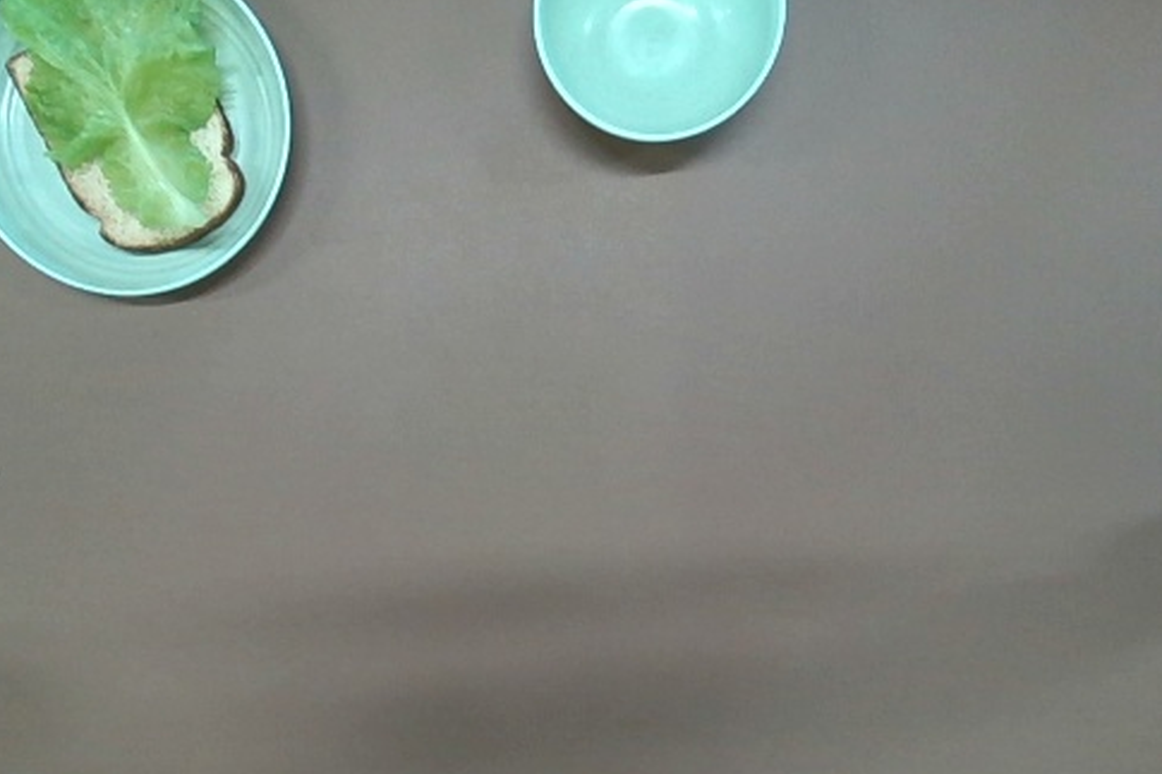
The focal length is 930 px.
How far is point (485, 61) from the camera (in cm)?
55.4
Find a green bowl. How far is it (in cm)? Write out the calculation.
Position in the image: (660, 10)
Edge pixels: (533, 20), (787, 20)
Span in pixels = 787 − 533 = 254 px
Actual span ≈ 13.9 cm
Distance = focal length × actual span / span in pixels = 930 × 13.9 / 254 = 50.9 cm
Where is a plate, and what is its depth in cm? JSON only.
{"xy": [255, 183], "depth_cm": 55.7}
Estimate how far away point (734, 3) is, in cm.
52.8
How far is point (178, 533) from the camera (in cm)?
59.5
